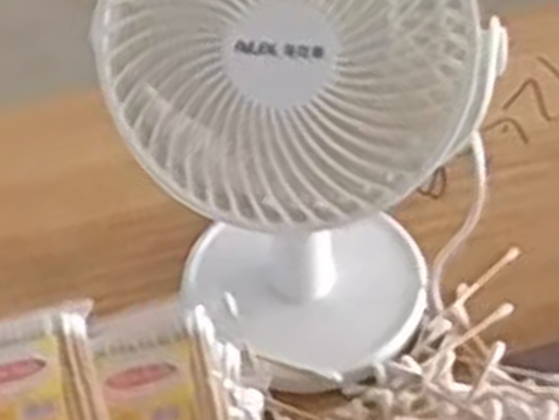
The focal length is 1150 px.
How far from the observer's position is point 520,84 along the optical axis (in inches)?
26.08

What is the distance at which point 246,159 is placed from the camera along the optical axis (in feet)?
1.44

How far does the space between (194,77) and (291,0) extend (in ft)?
0.15

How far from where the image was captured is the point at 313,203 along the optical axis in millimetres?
443

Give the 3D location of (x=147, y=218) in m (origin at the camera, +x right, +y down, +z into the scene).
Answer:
(-0.069, 0.004, 0.593)

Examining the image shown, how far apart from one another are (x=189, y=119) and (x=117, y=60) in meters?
0.04

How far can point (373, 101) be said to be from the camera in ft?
1.41

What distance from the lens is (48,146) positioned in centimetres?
64.4

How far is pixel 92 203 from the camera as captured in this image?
60.8 cm

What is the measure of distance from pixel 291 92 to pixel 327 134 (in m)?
0.02

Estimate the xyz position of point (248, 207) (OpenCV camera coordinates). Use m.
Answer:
(-0.013, -0.001, 0.444)

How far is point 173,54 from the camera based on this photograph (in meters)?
0.43

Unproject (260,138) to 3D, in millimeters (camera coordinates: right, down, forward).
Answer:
(-8, -27, 435)

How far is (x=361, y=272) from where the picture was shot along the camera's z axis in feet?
1.82

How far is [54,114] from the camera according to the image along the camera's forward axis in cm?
66.5
